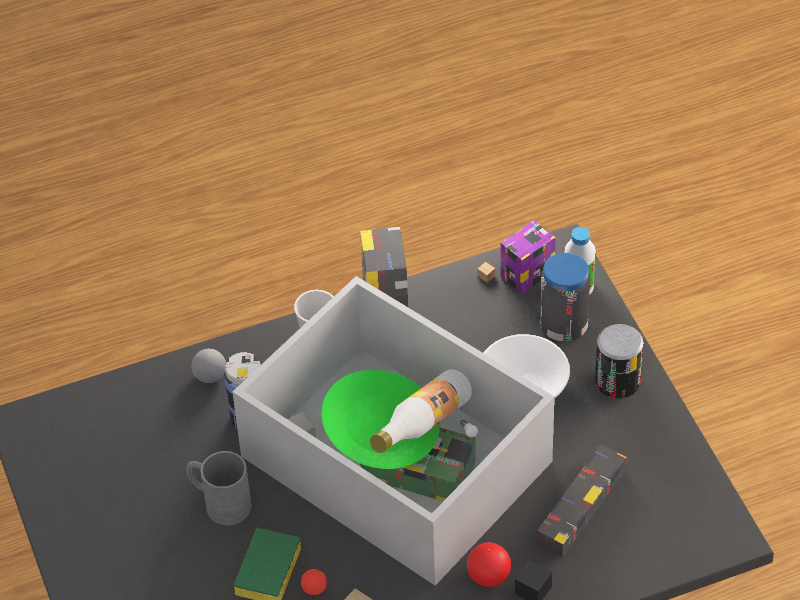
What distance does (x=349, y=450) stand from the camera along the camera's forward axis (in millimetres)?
3691

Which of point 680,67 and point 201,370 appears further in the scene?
point 680,67

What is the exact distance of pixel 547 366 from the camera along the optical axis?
389.7 cm

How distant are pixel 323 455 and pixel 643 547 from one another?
20.48 inches

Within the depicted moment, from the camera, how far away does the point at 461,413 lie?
12.633 ft

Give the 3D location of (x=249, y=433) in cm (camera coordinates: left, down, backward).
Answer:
(23.8, 21.1, -373.6)

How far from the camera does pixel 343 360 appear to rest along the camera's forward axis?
3912 mm

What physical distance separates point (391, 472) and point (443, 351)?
0.21 metres

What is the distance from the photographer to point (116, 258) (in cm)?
503.3

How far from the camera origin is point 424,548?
3.58 meters

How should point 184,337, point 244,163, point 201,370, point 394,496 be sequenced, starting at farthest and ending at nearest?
1. point 244,163
2. point 184,337
3. point 201,370
4. point 394,496

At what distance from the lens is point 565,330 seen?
12.840 feet

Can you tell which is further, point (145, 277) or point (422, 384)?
point (145, 277)

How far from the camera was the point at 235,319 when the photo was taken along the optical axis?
4915 mm

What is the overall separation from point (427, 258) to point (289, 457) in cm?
137.3

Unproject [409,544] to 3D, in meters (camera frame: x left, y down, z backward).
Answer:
(-0.014, 0.373, -3.610)

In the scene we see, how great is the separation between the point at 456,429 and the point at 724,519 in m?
0.46
